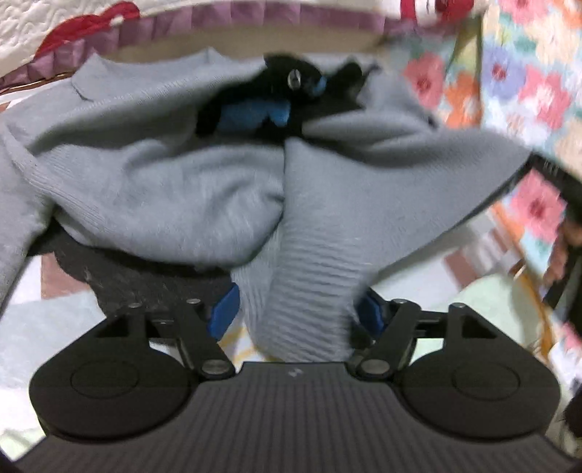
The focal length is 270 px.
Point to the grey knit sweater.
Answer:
[175,189]

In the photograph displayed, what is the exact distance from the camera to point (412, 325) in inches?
3.10

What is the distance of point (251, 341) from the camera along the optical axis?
0.161 m

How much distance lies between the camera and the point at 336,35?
0.425 meters

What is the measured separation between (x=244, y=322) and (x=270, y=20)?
44.2cm

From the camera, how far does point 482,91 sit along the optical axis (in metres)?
0.482

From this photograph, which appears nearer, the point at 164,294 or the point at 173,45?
the point at 164,294

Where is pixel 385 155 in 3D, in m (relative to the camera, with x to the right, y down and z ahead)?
(0.078, -0.059, 0.216)

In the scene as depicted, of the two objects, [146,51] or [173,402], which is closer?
[173,402]

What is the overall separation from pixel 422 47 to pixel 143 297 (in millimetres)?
680

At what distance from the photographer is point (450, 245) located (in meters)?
0.325

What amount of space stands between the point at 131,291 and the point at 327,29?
50.1 centimetres

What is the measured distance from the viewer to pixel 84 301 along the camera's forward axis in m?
0.139

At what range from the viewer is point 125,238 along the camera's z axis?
0.464ft

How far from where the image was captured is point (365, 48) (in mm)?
480

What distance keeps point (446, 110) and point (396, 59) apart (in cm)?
21.5

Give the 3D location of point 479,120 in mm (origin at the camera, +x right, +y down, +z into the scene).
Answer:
(468, -262, 530)

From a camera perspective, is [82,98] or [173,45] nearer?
[82,98]
